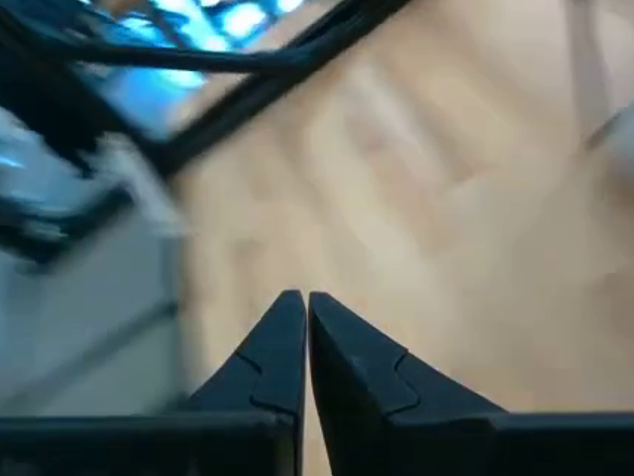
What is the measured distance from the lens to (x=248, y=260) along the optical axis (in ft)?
1.67

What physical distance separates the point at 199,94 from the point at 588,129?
1.653 feet

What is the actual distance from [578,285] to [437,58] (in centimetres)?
28.3

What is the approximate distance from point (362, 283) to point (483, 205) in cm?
11.6

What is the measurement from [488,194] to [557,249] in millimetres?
72

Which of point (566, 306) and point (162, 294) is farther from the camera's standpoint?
point (162, 294)

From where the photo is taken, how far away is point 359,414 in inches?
2.68

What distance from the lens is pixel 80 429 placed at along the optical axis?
3.4 cm

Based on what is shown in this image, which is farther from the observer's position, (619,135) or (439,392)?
(619,135)

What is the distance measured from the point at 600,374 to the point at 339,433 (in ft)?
0.91

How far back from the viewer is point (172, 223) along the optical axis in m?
0.60

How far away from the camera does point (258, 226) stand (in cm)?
52.7

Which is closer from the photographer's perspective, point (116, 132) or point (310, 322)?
point (310, 322)

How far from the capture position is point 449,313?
364 mm

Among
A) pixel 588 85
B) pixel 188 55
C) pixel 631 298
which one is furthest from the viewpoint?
pixel 188 55

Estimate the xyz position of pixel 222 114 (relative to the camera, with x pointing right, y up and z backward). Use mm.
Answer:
(-131, 170, -658)

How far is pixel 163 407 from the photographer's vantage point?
46.8cm

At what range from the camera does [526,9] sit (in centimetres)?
47.3

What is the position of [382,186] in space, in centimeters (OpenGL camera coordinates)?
(6.0, 4.9, -46.0)

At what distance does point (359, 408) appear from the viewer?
0.07 meters

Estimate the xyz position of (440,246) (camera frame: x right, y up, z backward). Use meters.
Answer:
(0.098, -0.007, -0.396)

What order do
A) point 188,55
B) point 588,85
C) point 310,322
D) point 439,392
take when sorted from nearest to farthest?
1. point 439,392
2. point 310,322
3. point 588,85
4. point 188,55

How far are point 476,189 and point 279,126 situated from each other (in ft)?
0.92
